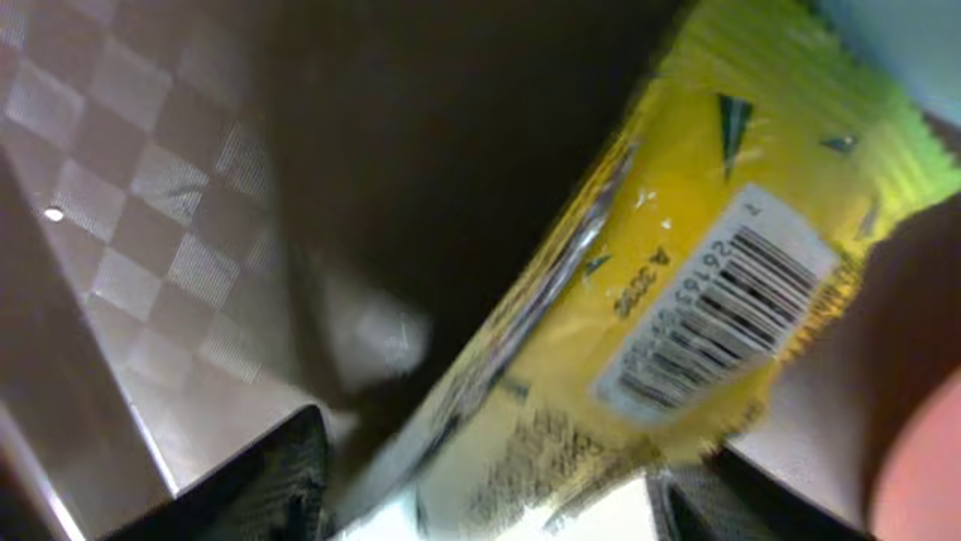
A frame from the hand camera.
gripper-frame in-plane end effector move to the wrapper near (677, 226): Right 3 cm / up 5 cm.
viewer distance to the wrapper near (677, 226): 6 cm.
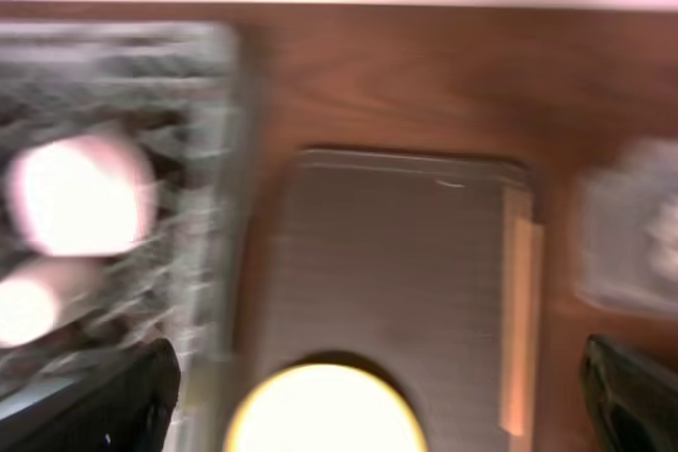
gripper-frame in-plane end effector move to the plate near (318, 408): Left 5 cm / down 27 cm.
viewer distance to the plate: 41 cm.
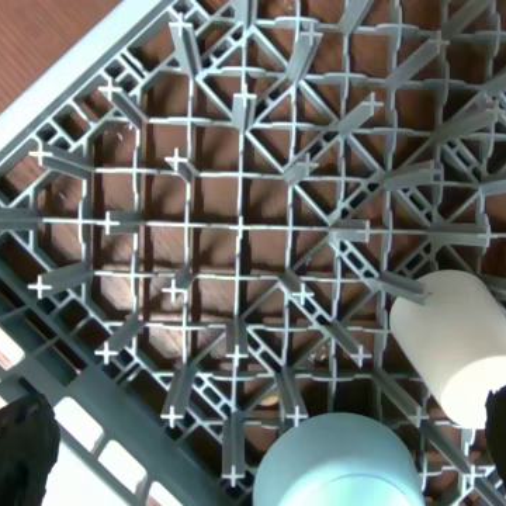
gripper-frame in-plane end effector move to the blue bowl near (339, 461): Right 5 cm / down 17 cm.
viewer distance to the cup: 27 cm.
